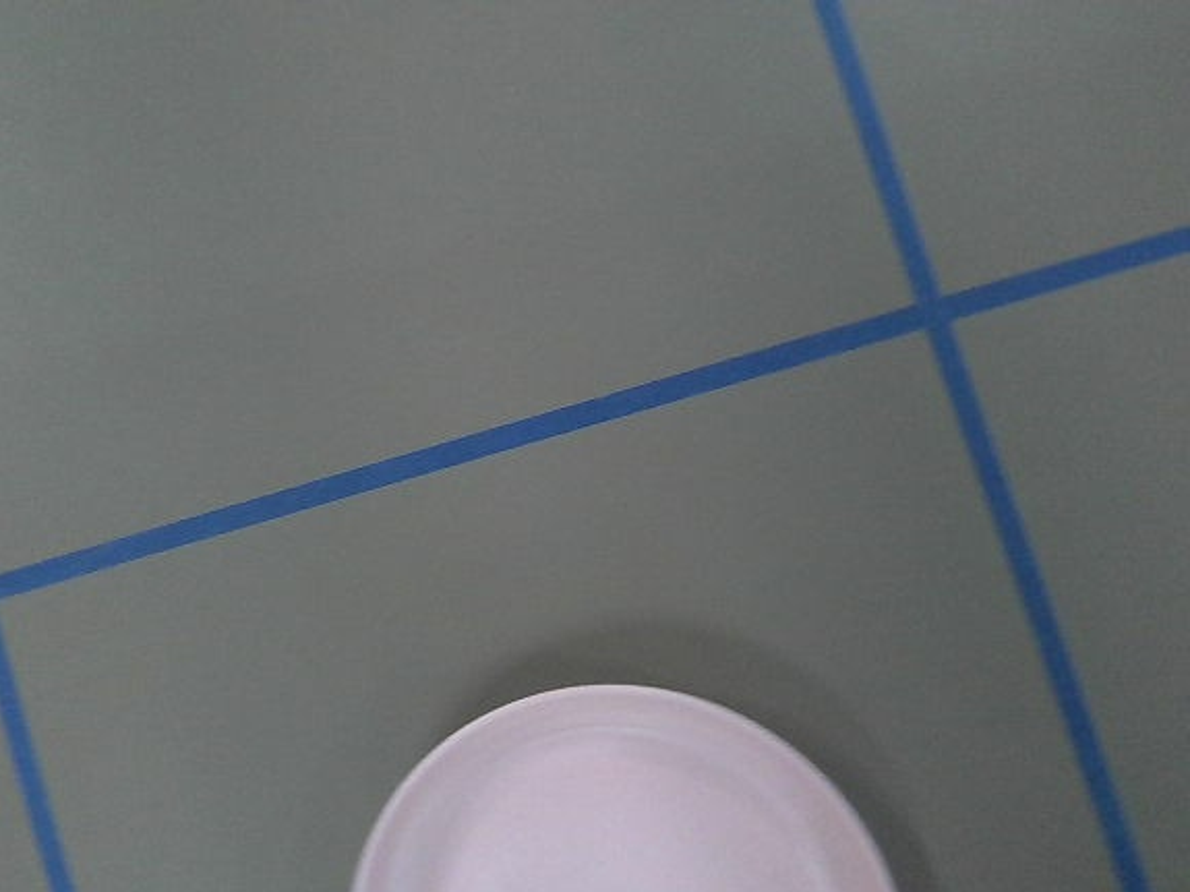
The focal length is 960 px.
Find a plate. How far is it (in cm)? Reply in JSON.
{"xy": [599, 839], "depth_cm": 37.8}
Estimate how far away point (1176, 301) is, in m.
0.371
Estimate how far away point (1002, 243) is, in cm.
37.6
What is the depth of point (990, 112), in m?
0.378
